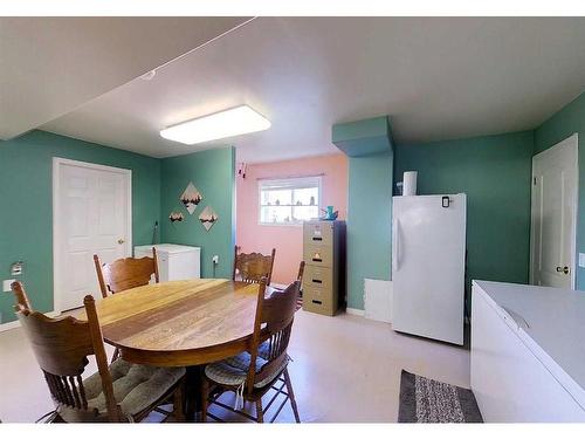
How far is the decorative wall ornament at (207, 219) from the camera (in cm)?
379.5
